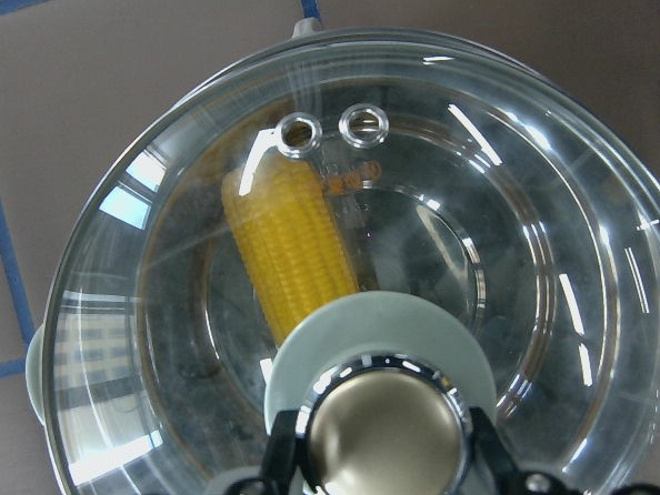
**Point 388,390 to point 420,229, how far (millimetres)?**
120

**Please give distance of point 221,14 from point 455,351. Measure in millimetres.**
279

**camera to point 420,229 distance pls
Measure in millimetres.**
244

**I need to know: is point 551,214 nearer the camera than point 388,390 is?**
No.

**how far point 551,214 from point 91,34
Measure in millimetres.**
310

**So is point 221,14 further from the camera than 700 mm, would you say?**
No.

